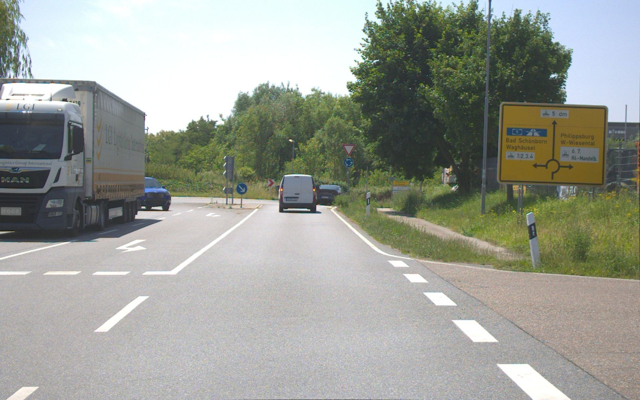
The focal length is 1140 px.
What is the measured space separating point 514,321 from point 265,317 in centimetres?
264

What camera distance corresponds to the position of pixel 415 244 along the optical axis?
80.7 feet

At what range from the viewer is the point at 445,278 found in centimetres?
1712

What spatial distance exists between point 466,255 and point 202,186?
186 ft

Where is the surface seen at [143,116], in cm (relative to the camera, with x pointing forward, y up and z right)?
(3910, 269, -598)

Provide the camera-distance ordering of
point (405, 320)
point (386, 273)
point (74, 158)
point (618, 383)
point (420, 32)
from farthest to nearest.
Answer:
point (420, 32) > point (74, 158) > point (386, 273) > point (405, 320) > point (618, 383)

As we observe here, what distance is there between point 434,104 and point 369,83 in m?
7.06

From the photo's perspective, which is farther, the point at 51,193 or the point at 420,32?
the point at 420,32

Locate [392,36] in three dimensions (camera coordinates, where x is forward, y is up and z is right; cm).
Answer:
(5788, 803, 377)

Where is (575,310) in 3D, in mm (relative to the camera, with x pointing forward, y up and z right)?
(12892, -1283, 2904)

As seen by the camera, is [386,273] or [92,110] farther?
[92,110]

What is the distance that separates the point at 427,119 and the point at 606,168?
21785 mm

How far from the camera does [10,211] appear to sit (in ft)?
90.9

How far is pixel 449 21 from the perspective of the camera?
55.5m

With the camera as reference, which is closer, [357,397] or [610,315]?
[357,397]

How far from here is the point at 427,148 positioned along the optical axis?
187ft

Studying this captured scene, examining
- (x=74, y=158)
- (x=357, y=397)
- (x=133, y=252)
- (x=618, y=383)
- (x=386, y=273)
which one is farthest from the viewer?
(x=74, y=158)

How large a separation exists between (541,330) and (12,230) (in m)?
20.5

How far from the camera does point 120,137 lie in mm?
32835

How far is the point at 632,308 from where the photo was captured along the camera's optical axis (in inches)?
519

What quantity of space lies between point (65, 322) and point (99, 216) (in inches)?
757

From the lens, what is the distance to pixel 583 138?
1340 inches

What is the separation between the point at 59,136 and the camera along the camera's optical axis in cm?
2990
